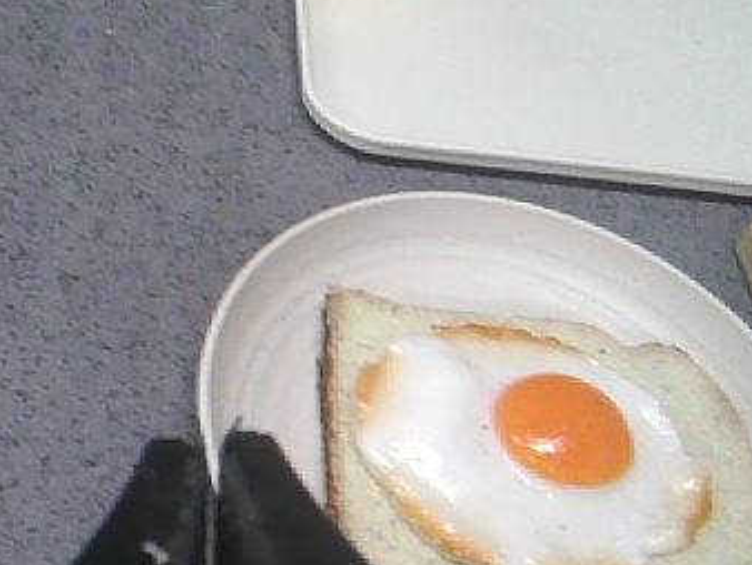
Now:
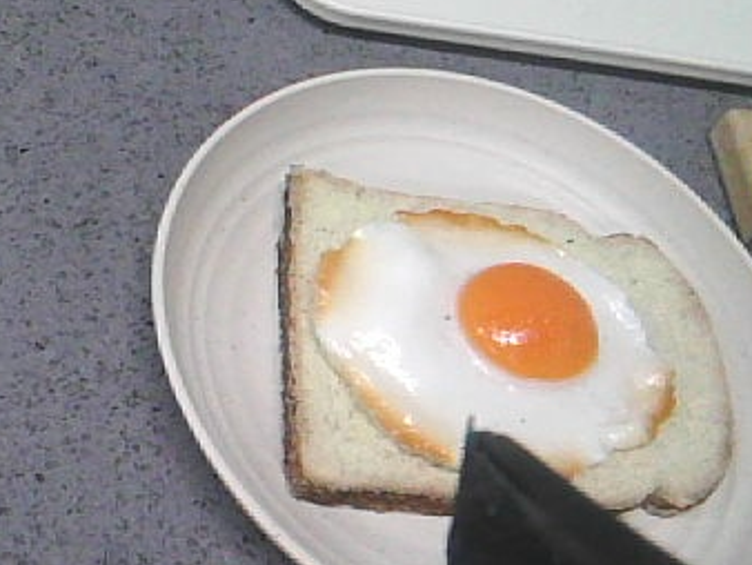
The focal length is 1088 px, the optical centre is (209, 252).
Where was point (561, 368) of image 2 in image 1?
[598, 474]
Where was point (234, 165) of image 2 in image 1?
[273, 287]
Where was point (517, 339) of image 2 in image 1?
[553, 446]
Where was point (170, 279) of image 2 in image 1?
[215, 396]
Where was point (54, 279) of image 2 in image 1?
[104, 398]
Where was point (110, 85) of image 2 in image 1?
[156, 216]
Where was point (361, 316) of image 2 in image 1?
[400, 428]
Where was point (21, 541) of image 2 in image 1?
out of view
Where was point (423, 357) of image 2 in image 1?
[462, 466]
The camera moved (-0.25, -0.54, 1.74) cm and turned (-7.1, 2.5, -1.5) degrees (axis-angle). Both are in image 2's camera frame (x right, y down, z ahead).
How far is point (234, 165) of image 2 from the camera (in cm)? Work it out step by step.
In image 1: (273, 287)
Lens distortion: small
With the camera's turn undone = (273, 287) rotated by (7.1, -2.5, 1.5) degrees = (226, 153)
Parallax in y = 153 - 165 = -12 px
Pixels from centre = 153 - 252 = -99 px
Depth = (focal length * move down - pixels from centre * move ahead) / parallax = (1088 * (-0.54) - (-99) * 1.74) / (-12) = (-587.52 - (-172.26)) / (-12) = -415.26 / (-12) = 34.6 cm
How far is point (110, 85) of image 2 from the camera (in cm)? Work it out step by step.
In image 1: (156, 216)
Lens distortion: small
With the camera's turn undone = (156, 216) rotated by (7.1, -2.5, 1.5) degrees = (110, 77)
Parallax in y = 77 - 85 = -8 px, too small to triangulate
Depth ~ 37.4 cm
